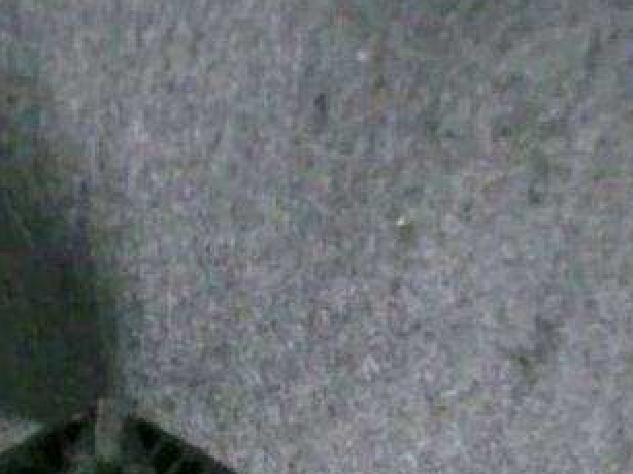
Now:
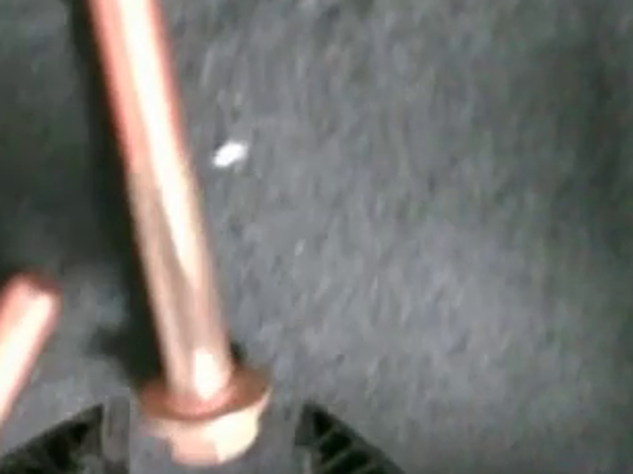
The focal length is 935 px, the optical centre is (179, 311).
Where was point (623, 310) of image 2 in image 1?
out of view
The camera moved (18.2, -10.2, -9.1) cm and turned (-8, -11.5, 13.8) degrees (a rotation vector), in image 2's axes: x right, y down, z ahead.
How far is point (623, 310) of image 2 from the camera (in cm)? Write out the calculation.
Match in image 1: out of view, so can't triangulate
Depth by eye ≈ 13.3 cm
